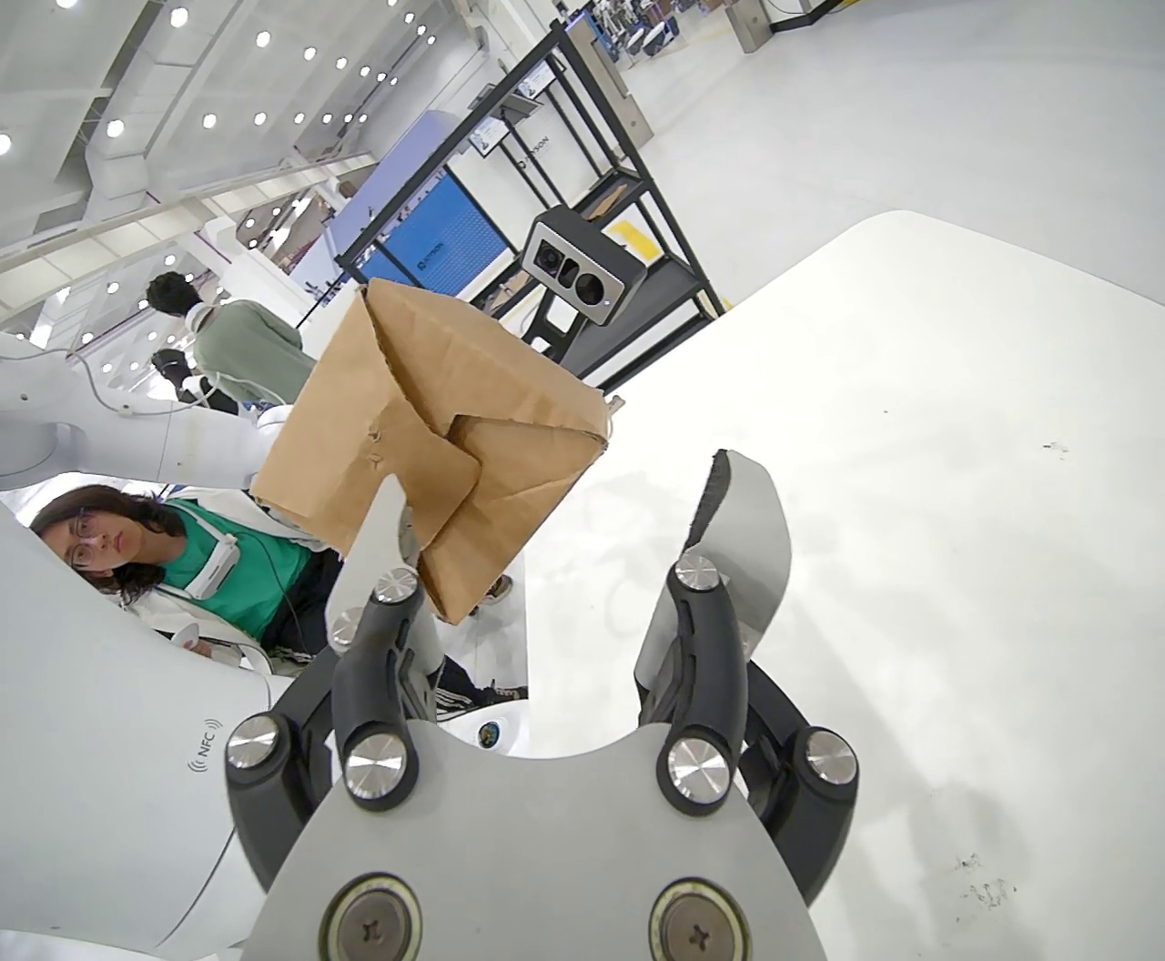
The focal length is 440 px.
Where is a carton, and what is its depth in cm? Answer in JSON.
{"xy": [439, 420], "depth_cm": 12.0}
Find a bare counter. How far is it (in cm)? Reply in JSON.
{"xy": [911, 409], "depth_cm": 34.1}
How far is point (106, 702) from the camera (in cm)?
28.5
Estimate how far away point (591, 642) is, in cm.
43.3
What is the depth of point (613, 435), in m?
0.602
